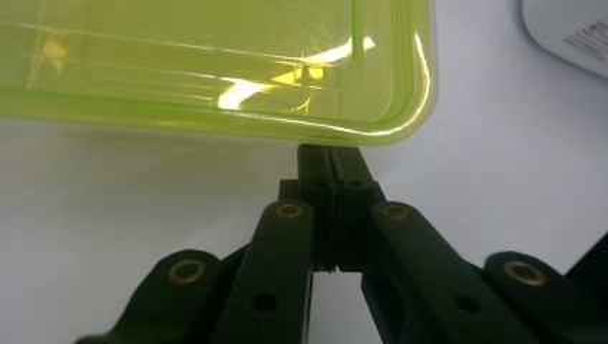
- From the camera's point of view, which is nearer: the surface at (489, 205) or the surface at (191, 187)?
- the surface at (191, 187)
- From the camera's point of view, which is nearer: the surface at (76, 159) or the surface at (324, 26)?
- the surface at (76, 159)
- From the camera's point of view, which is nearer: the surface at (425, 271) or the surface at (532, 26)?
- the surface at (425, 271)
